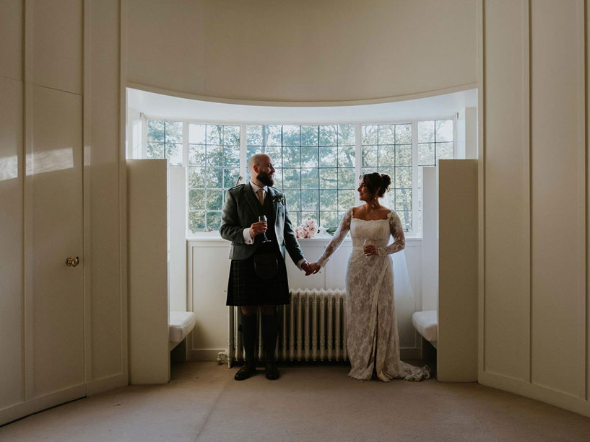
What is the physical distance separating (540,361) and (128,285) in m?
3.14

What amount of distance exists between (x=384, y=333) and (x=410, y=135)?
7.00ft

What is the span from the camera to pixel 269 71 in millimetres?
3926

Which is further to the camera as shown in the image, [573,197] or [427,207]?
[427,207]

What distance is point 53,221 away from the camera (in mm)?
2931

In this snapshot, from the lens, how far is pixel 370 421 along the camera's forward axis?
8.61 ft

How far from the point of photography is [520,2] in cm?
298

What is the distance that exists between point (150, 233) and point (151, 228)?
0.04 m

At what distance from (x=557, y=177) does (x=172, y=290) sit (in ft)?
11.0

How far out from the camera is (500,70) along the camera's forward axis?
313cm

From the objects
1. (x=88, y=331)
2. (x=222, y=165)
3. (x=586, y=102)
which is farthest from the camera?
(x=222, y=165)

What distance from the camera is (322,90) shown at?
395cm

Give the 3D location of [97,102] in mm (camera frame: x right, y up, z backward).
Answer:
(-1491, 899, -3174)

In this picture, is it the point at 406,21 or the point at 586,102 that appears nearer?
the point at 586,102

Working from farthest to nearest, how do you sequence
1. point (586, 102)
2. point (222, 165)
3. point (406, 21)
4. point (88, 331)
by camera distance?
point (222, 165)
point (406, 21)
point (88, 331)
point (586, 102)

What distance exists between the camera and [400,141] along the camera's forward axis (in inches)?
172

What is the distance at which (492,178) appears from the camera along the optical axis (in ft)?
10.5

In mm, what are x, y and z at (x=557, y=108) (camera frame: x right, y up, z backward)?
(1785, 765, -2769)

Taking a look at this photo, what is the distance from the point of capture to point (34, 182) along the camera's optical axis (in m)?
2.82

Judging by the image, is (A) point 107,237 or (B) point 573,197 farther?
(A) point 107,237

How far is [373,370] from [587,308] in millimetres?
1622

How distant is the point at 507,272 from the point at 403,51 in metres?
2.15

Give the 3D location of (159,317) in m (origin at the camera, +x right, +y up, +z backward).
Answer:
(-1.09, -0.77, -3.36)
